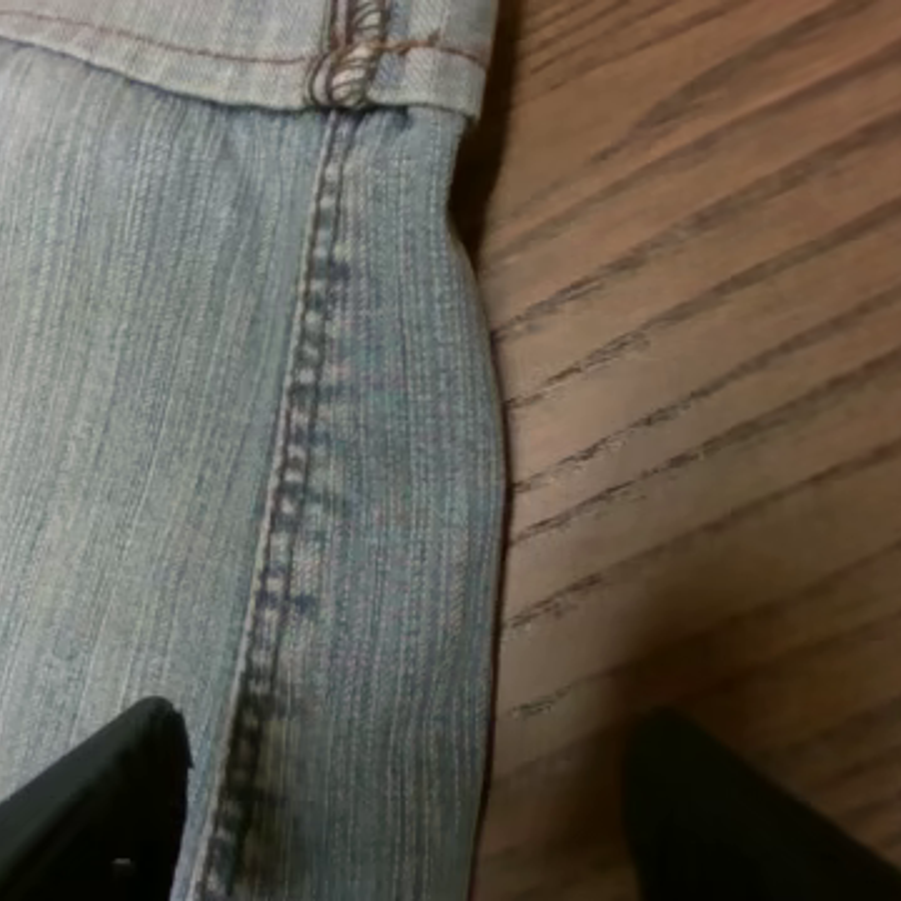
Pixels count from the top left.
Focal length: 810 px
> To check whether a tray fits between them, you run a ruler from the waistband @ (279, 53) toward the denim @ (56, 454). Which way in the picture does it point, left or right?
left
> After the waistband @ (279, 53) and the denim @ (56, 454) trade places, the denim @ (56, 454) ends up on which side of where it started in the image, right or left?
right
